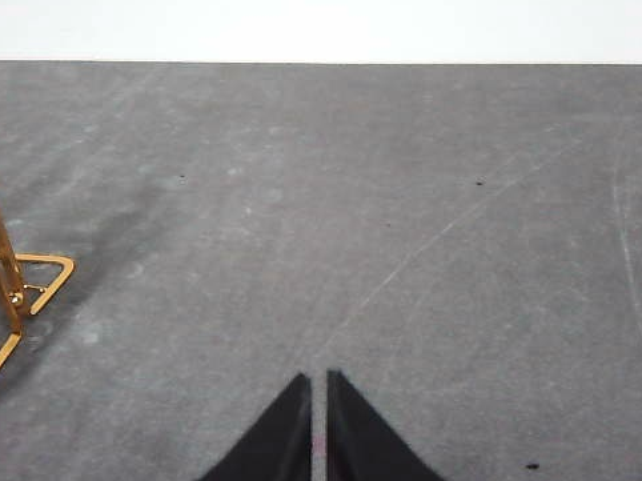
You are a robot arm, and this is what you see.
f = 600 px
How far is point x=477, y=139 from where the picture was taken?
Approx. 0.503 m.

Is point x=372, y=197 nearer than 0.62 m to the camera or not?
Yes.

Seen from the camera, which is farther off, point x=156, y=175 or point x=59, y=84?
Point x=59, y=84.

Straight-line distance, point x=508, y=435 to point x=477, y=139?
Approx. 0.306 m.

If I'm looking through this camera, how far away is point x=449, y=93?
Approx. 0.594 m.

